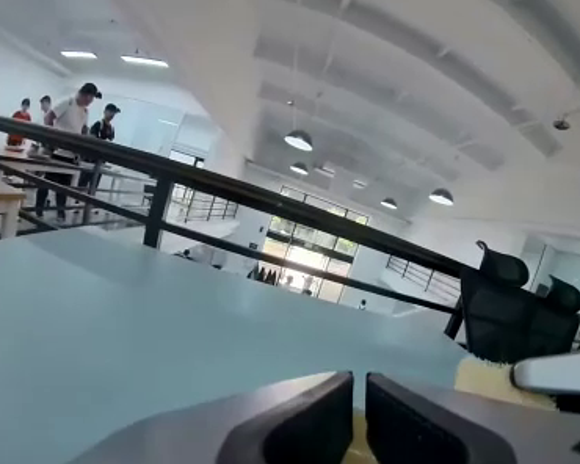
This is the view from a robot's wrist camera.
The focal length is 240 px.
Prompt: Which one is farther, camera-wise: the spot at (261, 232) or the sponge at (493, 381)? Answer in JSON.
Response: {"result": "spot at (261, 232)"}

Prompt: Q: distance between the sponge at (493, 381) and the spot at (290, 101)? I need it in m. Answer in JSON.
Response: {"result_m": 5.78}

Prompt: what's the real distance the spot at (148, 234) to the spot at (568, 298)
I need it in m. Answer in JSON.
Response: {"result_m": 2.00}

Prompt: Estimate the camera's range to the spot at (290, 101). I need it in m. Answer in JSON.
Response: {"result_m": 5.06}

